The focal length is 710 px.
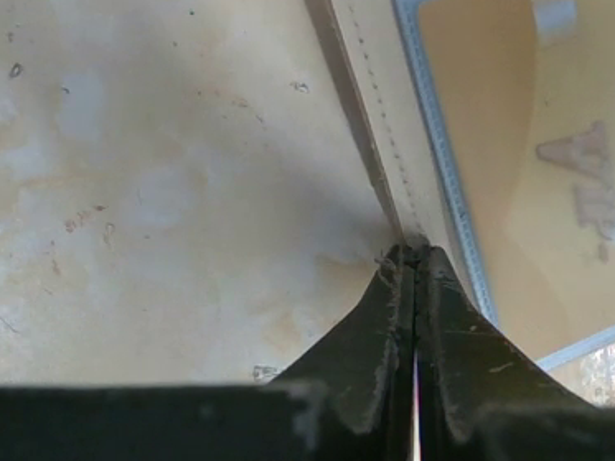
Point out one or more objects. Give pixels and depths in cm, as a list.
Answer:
- gold card (574, 130): 14.0 cm
- card holder (363, 74): 13.5 cm

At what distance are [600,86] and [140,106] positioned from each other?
90 millimetres

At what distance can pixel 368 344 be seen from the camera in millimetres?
95

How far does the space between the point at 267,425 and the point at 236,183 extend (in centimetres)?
10.9

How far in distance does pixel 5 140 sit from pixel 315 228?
58mm

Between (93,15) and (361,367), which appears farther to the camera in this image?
(93,15)

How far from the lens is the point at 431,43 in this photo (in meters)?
0.132

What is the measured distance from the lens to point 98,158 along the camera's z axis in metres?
0.136

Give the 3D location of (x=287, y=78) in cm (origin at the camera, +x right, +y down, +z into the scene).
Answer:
(-0.3, -2.9, 13.5)

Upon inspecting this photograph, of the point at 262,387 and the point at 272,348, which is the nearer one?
the point at 262,387

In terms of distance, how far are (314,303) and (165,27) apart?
0.064 meters

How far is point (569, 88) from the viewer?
137 mm

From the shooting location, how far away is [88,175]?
137 mm

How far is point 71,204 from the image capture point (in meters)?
0.139

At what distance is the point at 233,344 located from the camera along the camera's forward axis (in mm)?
156

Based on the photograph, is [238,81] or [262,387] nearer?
[262,387]

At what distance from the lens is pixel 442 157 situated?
141mm

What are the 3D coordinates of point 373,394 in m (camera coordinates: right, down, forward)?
(0.007, 0.018, 0.079)
